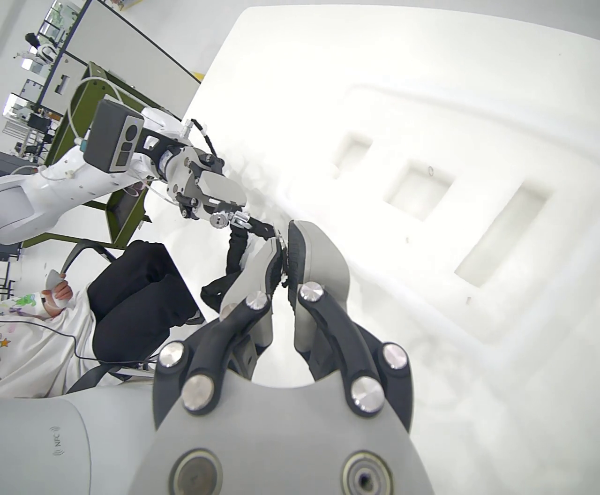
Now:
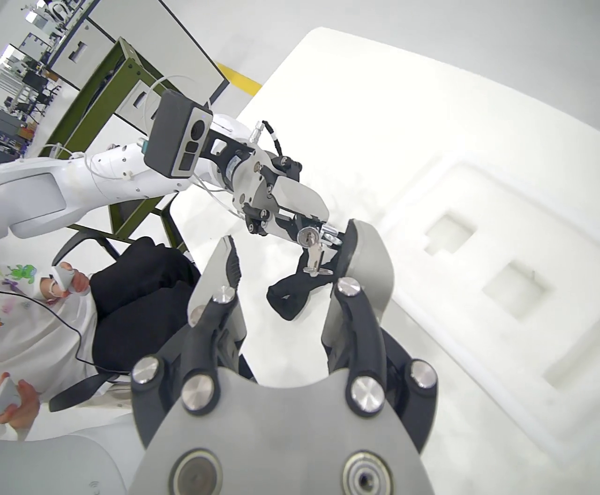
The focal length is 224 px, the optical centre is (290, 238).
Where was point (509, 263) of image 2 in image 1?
[406, 166]
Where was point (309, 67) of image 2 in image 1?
[240, 45]
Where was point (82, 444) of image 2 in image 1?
[50, 404]
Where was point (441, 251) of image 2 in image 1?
[344, 173]
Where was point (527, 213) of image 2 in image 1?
[420, 112]
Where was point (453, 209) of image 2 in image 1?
[351, 131]
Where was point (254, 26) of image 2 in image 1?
[224, 32]
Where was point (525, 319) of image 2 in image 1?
[428, 219]
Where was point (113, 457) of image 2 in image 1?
[76, 414]
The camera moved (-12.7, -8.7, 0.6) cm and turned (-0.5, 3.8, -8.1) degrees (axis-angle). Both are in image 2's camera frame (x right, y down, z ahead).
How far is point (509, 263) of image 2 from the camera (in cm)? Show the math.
In image 1: (406, 166)
Lens distortion: too large to triangulate
Depth by eye ≈ 22.8 cm
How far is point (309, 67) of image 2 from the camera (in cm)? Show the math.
In image 1: (240, 45)
Lens distortion: too large to triangulate
Depth by eye ≈ 48.6 cm
